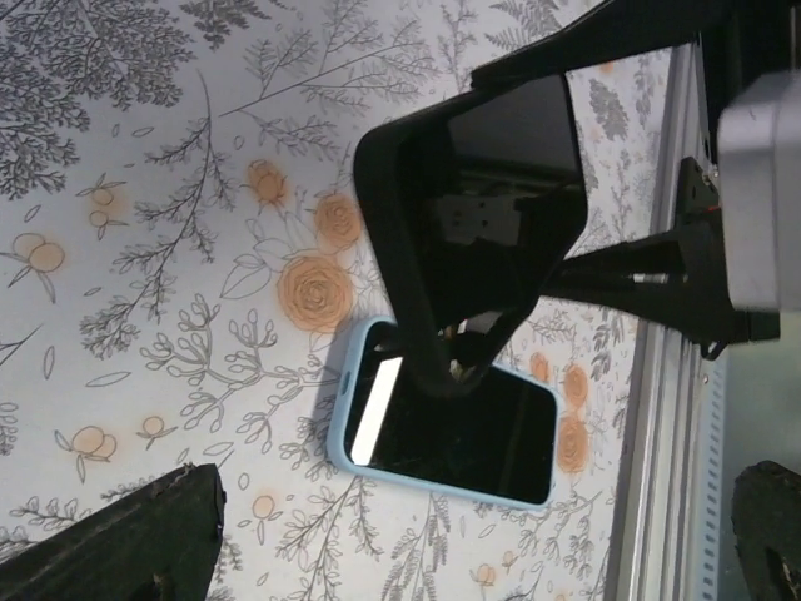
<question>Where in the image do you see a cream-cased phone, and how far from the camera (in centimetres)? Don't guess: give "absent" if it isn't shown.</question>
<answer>absent</answer>
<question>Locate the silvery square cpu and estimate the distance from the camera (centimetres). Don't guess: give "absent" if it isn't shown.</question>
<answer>absent</answer>
